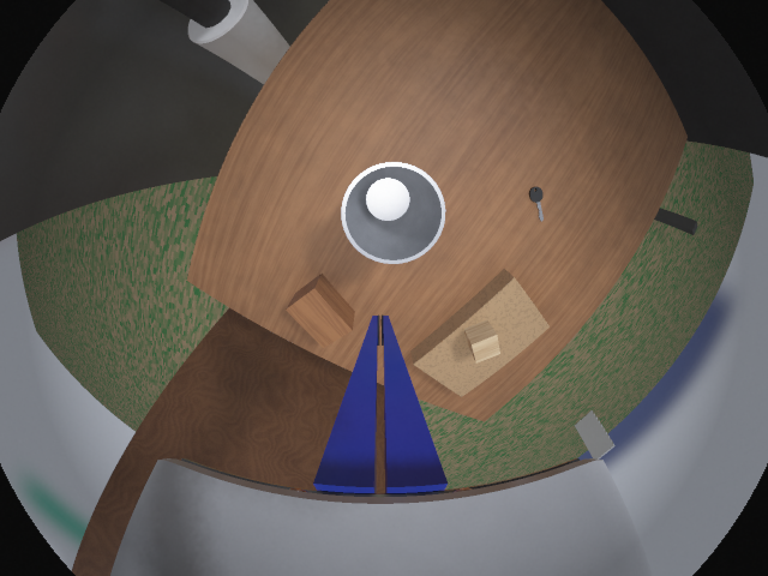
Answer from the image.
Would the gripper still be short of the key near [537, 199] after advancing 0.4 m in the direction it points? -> No
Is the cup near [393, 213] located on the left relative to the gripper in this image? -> No
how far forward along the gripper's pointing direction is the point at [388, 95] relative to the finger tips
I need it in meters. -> 0.17
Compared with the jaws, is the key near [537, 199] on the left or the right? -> right
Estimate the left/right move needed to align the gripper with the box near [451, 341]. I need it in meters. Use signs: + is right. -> 0.09
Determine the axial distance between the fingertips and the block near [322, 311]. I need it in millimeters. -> 126
